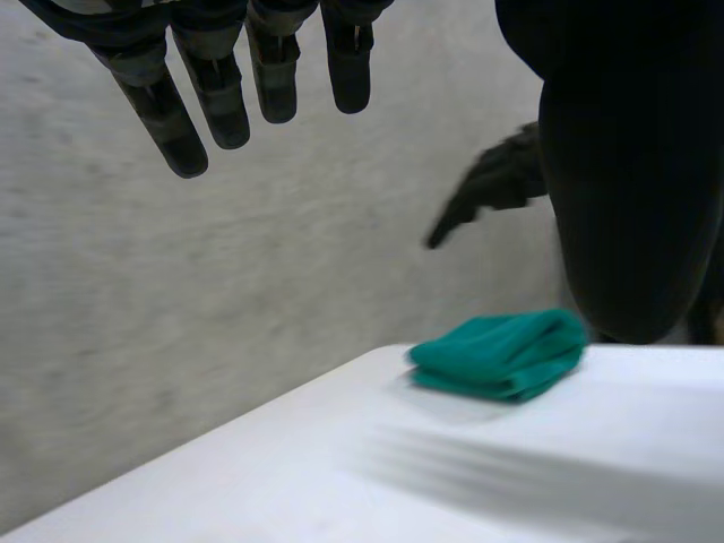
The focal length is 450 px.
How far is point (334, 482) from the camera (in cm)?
42.8
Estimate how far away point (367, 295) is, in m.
0.92
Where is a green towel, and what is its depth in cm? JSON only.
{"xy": [506, 356], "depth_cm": 50.2}
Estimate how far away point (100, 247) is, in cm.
58.6
